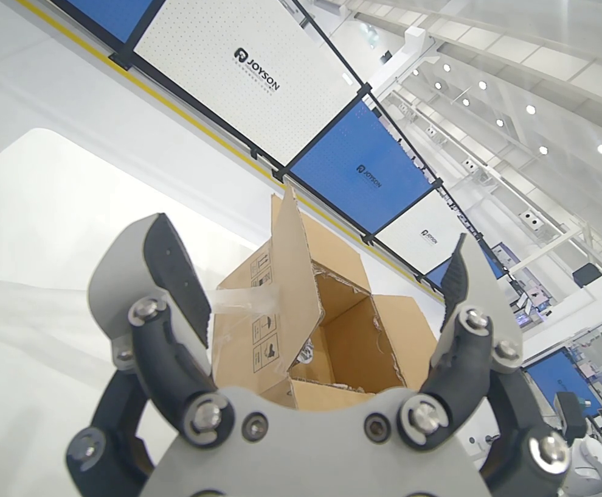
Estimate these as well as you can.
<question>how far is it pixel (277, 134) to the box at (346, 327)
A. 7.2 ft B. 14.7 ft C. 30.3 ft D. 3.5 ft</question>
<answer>A</answer>
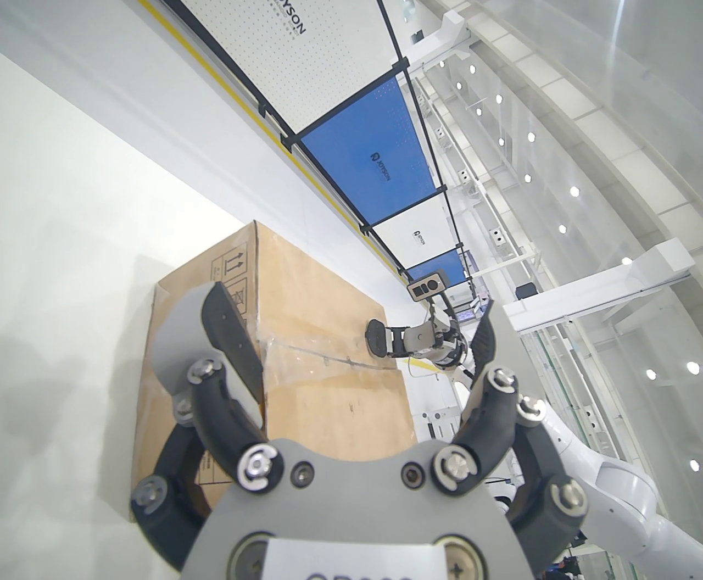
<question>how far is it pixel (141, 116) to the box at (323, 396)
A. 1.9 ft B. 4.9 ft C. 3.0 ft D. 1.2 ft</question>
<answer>B</answer>
